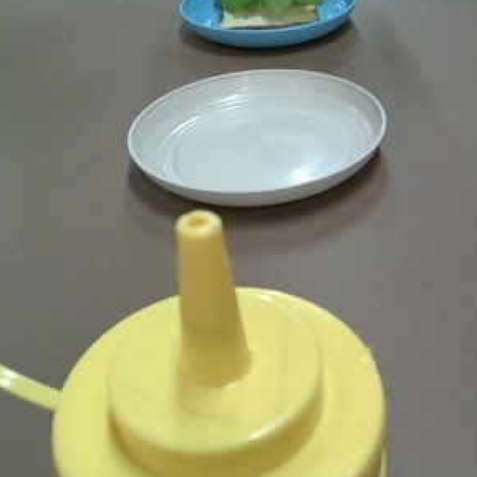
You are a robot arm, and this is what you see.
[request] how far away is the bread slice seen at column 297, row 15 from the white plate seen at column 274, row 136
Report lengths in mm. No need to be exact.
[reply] About 236 mm
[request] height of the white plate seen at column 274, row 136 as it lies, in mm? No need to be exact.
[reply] About 23 mm
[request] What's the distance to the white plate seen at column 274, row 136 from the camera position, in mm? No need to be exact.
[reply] About 518 mm
